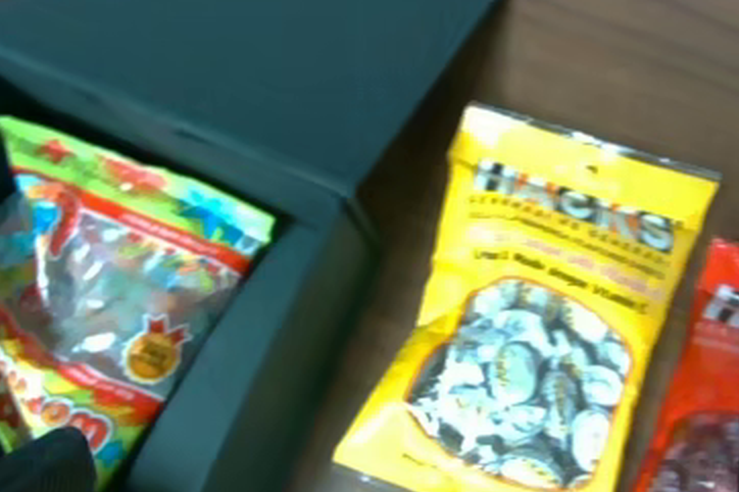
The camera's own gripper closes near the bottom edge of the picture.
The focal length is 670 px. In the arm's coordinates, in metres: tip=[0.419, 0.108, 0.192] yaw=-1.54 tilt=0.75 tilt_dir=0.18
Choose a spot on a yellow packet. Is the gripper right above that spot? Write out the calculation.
Yellow packet: at (490, 425)
Where the gripper would land: (467, 459)
Offset right in the image ≈ 0.009 m
Offset up in the image ≈ 0.013 m
Image right, in the arm's axes = (cos(yaw), sin(yaw)) = (cos(-1.54), sin(-1.54)) = (0.031, -1.000)
Image up, in the arm's axes = (-sin(yaw), cos(yaw)) = (1.000, 0.031)
Move = offset right × image right + offset up × image up = 0.009 × (0.031, -1.000) + 0.013 × (1.000, 0.031) = (0.013, -0.009) m
Goal = tip + move = (0.419, 0.108) + (0.013, -0.009) = (0.432, 0.099) m
Length of the move = √(0.013² + (-0.009)²) = 0.016 m
Lined up (within 0.02 m)? 0.016 < 0.02, so yes
